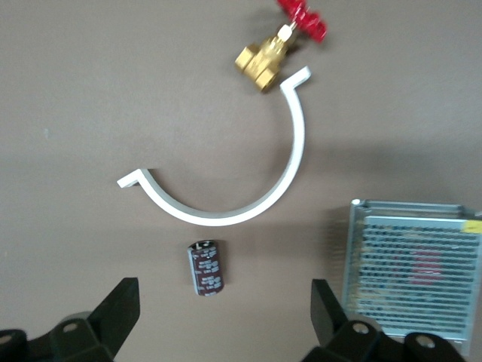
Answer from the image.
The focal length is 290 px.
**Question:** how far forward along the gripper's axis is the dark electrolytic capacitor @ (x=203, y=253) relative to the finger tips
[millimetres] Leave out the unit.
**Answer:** 107

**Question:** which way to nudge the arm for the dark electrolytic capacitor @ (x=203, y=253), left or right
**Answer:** left

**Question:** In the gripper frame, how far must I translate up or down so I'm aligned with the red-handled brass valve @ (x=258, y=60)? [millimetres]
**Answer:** up by 158

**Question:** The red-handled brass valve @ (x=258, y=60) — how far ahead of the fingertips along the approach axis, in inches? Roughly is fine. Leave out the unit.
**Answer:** 4

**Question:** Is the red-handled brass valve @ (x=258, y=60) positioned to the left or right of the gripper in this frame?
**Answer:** right

